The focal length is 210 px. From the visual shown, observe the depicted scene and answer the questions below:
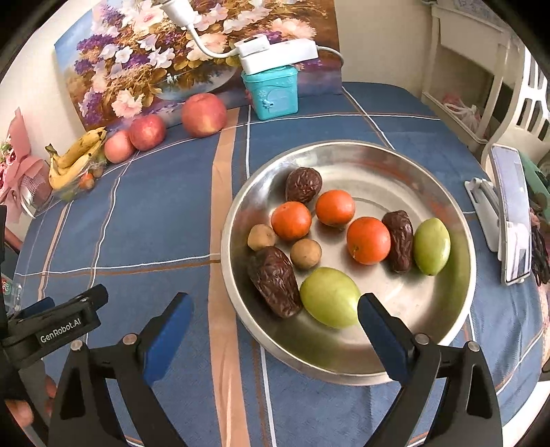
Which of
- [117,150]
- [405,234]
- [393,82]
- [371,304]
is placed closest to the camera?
[371,304]

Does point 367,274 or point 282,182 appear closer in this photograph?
point 367,274

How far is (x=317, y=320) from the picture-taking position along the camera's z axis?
0.509 feet

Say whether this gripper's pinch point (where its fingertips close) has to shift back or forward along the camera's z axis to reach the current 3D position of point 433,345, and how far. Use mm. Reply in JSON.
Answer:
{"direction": "back", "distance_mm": 73}

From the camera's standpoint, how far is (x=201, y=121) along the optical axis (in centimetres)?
27.3

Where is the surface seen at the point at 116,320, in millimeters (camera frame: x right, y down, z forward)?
(-178, 95, 175)

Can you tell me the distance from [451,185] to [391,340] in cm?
25.3

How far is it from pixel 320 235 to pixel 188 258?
0.133 meters

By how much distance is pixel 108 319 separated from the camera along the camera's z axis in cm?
17.6

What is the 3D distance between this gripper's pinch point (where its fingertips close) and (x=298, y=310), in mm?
33

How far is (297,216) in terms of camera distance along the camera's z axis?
0.175 m

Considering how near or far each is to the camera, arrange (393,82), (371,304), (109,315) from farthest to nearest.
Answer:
(393,82) > (109,315) > (371,304)

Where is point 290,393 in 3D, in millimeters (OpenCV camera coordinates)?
(13, 122, 130)

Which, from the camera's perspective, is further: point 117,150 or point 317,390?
point 117,150

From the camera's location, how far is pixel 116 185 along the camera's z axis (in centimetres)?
28.8

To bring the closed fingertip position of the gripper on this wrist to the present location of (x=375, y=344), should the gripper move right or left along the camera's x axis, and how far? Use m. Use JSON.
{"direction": "right", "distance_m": 0.046}

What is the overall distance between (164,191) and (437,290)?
0.333 metres

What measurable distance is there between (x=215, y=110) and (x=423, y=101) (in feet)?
1.656

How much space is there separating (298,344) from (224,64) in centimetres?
42.3

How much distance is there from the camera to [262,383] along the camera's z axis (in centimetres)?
13.7

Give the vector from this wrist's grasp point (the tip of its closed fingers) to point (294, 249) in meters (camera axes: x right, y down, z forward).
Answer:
(0.015, -0.026, 0.042)

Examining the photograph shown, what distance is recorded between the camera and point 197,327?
0.167 metres

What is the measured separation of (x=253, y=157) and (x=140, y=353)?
24.0 cm

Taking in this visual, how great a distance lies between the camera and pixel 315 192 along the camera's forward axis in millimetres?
199

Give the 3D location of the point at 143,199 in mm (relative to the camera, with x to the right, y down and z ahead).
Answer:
(-185, -53, 255)

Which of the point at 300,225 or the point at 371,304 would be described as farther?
the point at 300,225

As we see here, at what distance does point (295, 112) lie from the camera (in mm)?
308
